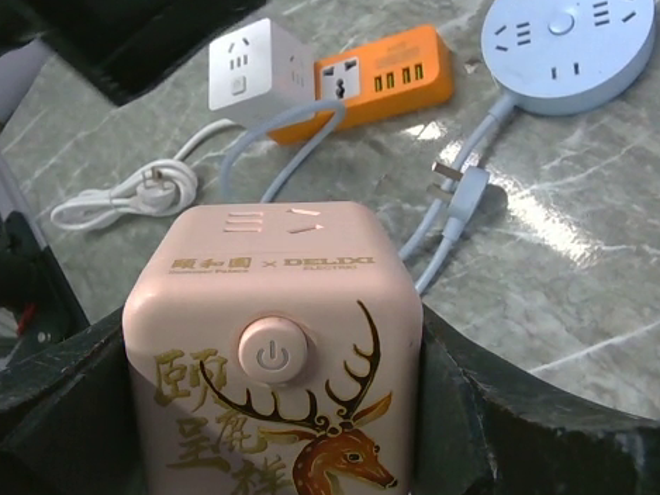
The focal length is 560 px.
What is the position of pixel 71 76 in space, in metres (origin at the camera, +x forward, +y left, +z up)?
(0.668, 0.325, 0.215)

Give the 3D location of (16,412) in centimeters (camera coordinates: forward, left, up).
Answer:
(7.1, 4.1, -2.2)

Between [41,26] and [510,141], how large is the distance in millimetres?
296

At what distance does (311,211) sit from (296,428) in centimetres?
5.4

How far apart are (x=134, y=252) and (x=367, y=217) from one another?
1.523 ft

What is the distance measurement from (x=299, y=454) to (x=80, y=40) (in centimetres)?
20.3

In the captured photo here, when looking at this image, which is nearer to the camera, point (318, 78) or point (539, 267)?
point (539, 267)

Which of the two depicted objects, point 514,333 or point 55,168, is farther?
point 55,168

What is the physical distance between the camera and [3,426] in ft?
0.221

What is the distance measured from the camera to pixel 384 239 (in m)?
0.123

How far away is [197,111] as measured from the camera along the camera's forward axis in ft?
1.777

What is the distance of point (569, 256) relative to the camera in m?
0.354

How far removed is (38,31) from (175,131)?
1.118ft

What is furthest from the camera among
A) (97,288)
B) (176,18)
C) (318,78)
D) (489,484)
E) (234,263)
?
(97,288)

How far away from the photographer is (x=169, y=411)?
0.102m

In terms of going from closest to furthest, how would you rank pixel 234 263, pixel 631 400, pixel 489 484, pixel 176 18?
1. pixel 489 484
2. pixel 234 263
3. pixel 176 18
4. pixel 631 400

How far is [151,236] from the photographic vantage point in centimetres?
54.2

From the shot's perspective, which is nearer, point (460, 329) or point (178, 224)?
point (178, 224)

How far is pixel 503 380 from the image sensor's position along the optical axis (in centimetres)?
8.7

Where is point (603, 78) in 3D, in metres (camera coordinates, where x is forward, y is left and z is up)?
(0.335, -0.163, 0.101)

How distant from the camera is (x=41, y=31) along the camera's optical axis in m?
0.216

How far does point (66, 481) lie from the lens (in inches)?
3.33

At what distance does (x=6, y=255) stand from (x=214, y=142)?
0.271 metres
